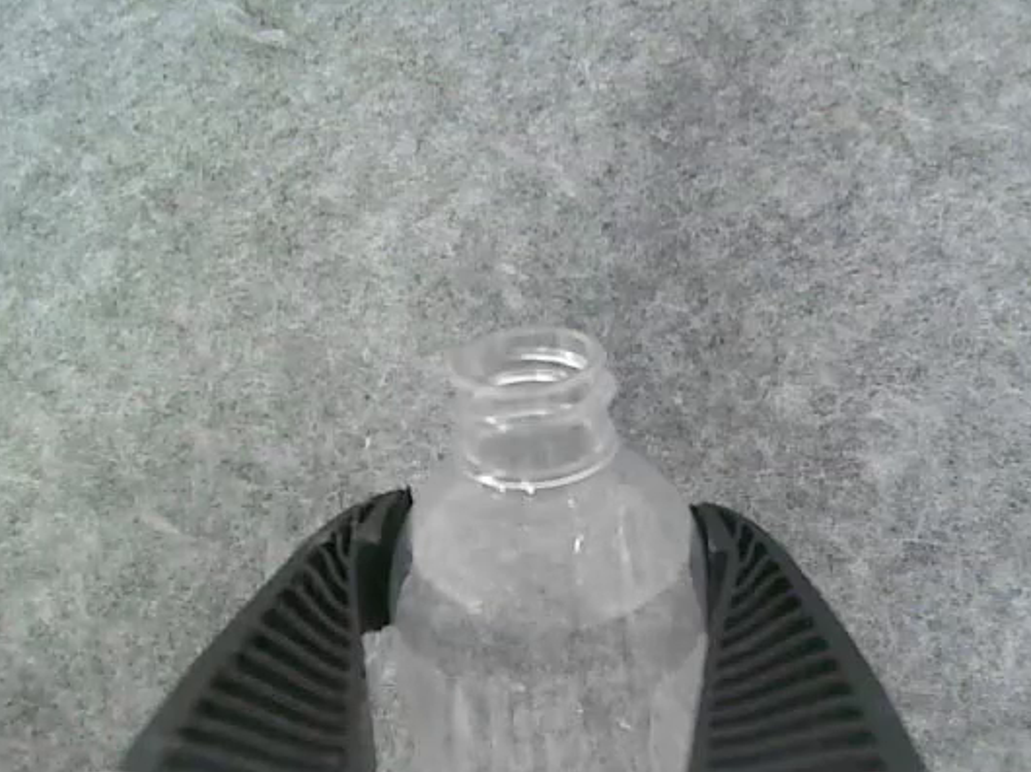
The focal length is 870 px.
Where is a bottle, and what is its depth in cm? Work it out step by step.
Position in the image: (549, 592)
Edges: (393, 589), (703, 589)
Size in the image = 703 - 393 = 310 px
Real size ~ 4.4 cm
Depth = focal length * real size / size in the image = 870 * 4.4 / 310 = 12.3 cm
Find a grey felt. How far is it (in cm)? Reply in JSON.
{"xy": [847, 174], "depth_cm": 21.3}
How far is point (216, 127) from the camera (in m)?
0.241
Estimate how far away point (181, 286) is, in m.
0.229
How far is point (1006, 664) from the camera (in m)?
0.181
